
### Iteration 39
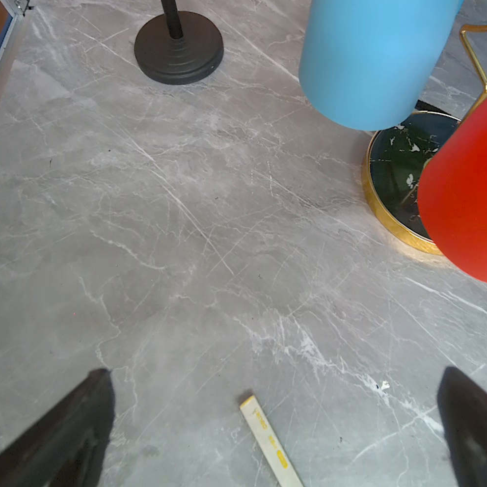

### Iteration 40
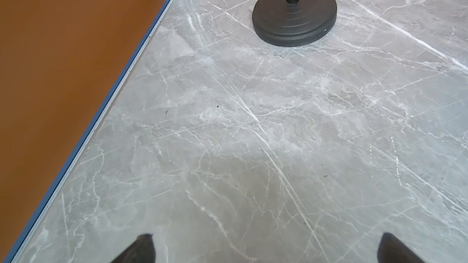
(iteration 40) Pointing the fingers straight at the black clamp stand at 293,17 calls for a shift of 3 cm right and 6 cm up.
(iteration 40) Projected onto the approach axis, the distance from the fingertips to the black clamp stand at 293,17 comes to 24 cm.
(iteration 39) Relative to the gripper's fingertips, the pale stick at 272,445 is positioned 1 cm left, 18 cm down and 8 cm forward.
